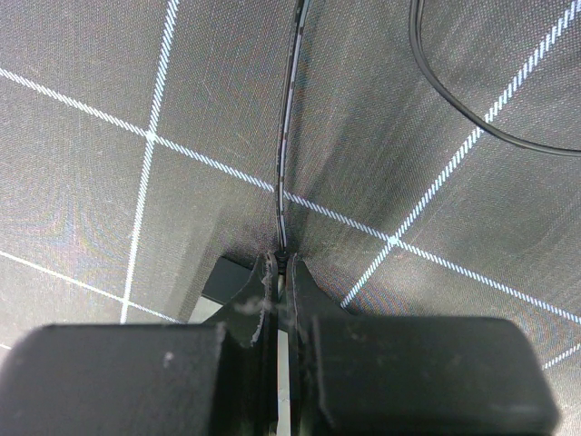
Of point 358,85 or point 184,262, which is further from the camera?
point 184,262

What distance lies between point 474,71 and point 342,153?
4.7 cm

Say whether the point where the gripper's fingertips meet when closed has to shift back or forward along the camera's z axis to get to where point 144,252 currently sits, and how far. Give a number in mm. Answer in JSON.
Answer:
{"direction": "forward", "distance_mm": 24}

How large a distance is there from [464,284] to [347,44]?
10.8cm

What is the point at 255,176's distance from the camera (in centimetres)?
13.8

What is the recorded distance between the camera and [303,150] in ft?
0.421

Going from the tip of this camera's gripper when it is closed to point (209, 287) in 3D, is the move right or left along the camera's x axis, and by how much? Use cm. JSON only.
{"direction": "left", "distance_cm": 3.4}

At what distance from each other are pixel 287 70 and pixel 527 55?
70mm

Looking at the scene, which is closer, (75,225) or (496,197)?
(496,197)

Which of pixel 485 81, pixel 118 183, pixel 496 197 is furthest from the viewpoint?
pixel 118 183

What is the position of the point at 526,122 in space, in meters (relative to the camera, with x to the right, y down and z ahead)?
(0.074, -0.030, 0.110)

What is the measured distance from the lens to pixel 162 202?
153mm

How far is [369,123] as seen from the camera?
11.9 centimetres

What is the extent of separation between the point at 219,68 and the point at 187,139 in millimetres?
30

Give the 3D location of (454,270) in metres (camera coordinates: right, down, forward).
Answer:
(0.068, 0.021, 0.148)

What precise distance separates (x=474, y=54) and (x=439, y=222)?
5.9 centimetres

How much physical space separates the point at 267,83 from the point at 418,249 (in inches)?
3.43

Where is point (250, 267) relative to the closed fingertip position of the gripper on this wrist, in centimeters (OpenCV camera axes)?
(-1.6, 0.4, 1.8)

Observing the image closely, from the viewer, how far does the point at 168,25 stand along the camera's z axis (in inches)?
4.38

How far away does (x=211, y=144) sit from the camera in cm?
13.3

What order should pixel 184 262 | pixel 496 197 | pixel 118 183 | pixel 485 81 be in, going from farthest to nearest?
1. pixel 184 262
2. pixel 118 183
3. pixel 496 197
4. pixel 485 81

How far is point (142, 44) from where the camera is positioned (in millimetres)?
116

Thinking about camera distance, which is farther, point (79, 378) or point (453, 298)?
point (453, 298)

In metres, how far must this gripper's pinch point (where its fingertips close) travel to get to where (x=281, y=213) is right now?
0.022

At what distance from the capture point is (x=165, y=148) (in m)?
0.137

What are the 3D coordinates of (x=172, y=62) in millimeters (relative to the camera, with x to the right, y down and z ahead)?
(-39, -52, 118)

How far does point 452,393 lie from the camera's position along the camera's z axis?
3.0 centimetres
